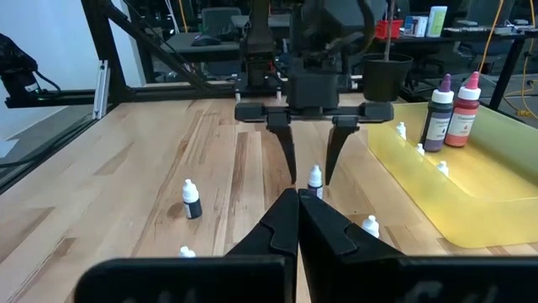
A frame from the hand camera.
Trimming the picture strip by strip from its bottom, does the purple bottle at (440, 105) survive longer than the small white-capped bottle at (314, 180)?
[A] yes
[B] no
-> A
Hauling the purple bottle at (440, 105) over to the small white-capped bottle at (314, 180), which side of the purple bottle at (440, 105) is the leading side, left or right?
[A] right
[B] left
-> B
In the horizontal range covered by the small white-capped bottle at (314, 180) and the purple bottle at (440, 105), is the small white-capped bottle at (314, 180) at the right or left end?
[A] right
[B] left
-> B
Would a line sliding down from the top of the photo reach the small white-capped bottle at (314, 180) before the purple bottle at (440, 105)?
[A] yes
[B] no
-> B
